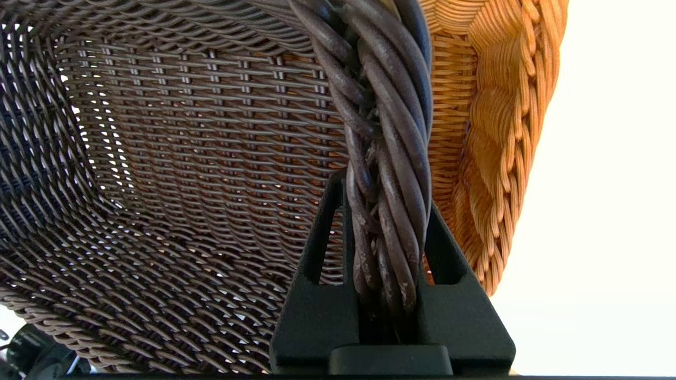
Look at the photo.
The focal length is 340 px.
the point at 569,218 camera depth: 0.34 m
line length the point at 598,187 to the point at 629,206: 0.03 m
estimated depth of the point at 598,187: 0.31 m
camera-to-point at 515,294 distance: 0.38 m
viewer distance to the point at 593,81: 0.29 m
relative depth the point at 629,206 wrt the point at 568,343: -0.07 m
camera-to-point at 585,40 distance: 0.28 m
